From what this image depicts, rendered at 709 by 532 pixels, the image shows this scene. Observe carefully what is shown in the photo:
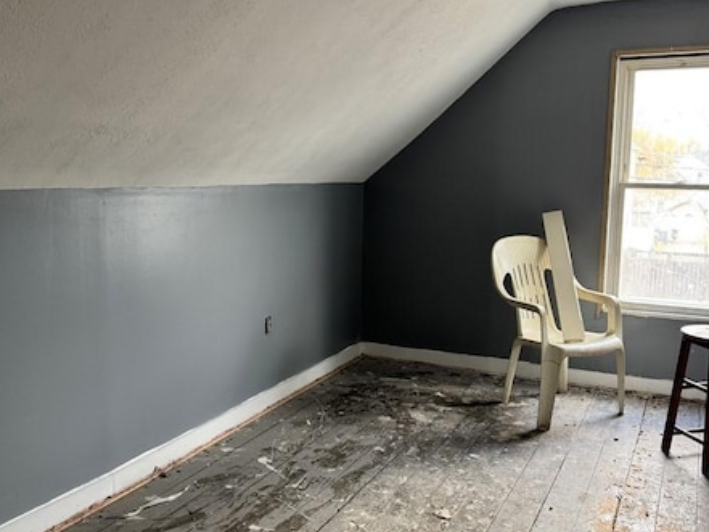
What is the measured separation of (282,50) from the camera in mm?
2532

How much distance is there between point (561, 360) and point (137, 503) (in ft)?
6.99

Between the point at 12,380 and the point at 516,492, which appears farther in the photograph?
the point at 516,492

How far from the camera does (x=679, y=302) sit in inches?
162

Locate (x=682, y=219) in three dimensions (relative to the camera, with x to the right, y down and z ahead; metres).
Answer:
(1.90, -0.27, 4.07)

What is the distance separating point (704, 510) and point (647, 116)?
7.47ft

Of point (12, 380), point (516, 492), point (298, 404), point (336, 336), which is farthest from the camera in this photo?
point (336, 336)

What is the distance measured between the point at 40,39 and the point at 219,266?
171cm

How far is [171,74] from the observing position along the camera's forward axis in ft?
7.35

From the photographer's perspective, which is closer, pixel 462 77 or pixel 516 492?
pixel 516 492

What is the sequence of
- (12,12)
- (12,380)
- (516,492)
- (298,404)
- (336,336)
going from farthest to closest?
1. (336,336)
2. (298,404)
3. (516,492)
4. (12,380)
5. (12,12)

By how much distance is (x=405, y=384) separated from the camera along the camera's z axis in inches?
168

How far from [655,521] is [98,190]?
2440 mm

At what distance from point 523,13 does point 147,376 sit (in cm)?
278

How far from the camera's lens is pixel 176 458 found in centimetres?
308

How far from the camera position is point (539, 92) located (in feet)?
14.0

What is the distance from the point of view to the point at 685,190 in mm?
4026

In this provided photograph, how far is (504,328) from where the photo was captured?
14.8 ft

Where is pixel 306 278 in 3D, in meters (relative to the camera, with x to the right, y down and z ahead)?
(-0.29, 0.08, 4.16)

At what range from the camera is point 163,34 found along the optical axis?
2.03 metres

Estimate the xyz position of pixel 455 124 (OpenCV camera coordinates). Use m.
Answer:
(0.65, -0.91, 4.49)

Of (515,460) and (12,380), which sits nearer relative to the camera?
(12,380)

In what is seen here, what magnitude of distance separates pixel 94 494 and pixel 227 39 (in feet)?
5.75
